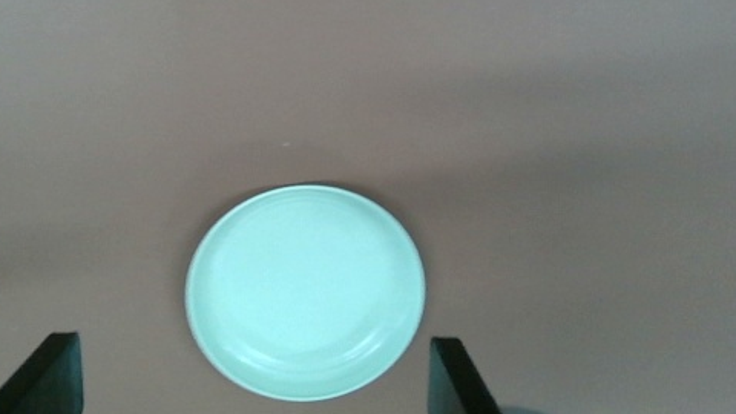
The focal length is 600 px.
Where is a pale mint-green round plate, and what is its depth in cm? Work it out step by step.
Location: (307, 281)
Opposite edges: (186, 293), (423, 293)
Size in pixels = 423 - 186 = 237 px
Physical size: about 19.9 cm
Distance = focal length * physical size / size in pixels = 600 * 19.9 / 237 = 50.4 cm
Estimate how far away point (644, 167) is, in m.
0.506
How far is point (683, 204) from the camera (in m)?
0.514
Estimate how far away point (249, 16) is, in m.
0.466
